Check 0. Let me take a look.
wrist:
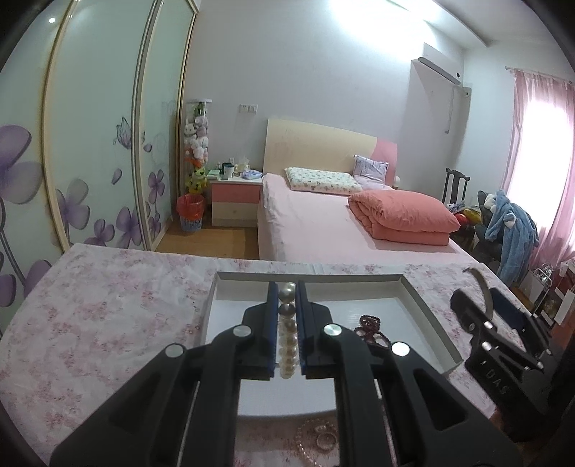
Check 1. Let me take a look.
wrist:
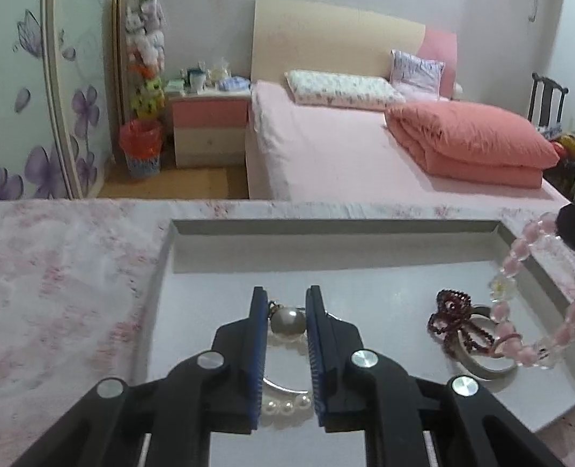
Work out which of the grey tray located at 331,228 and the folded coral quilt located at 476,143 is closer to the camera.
grey tray
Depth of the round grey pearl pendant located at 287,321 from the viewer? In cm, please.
11.8
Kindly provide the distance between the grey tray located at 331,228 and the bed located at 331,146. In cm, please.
105.5
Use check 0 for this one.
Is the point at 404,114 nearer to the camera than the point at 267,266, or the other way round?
point at 267,266
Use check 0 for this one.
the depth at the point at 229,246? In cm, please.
177.6
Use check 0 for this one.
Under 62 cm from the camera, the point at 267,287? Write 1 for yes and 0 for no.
1
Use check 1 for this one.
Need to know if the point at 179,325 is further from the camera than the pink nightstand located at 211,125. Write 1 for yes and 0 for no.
0
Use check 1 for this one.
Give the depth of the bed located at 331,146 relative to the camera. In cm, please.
126.4
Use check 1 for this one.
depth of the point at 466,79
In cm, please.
215.3
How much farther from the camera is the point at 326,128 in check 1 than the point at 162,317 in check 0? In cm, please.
115.1
